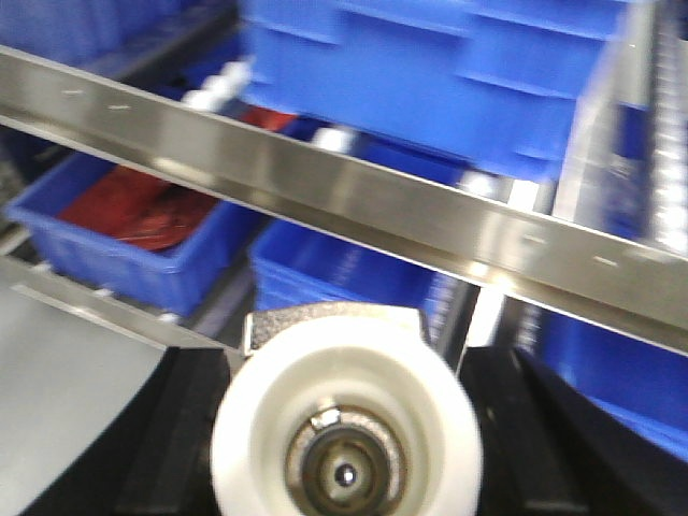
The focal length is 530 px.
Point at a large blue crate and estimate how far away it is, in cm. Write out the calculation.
Pixel: (478, 81)
Endpoints: (246, 90), (583, 90)
Size in the image = 583 - 246 = 337 px
Physical size ≈ 29.7 cm
Depth = focal length * physical size / size in the image = 530 * 29.7 / 337 = 46.7 cm
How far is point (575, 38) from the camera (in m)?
0.396
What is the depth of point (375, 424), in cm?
10.3
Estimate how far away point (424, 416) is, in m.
0.096
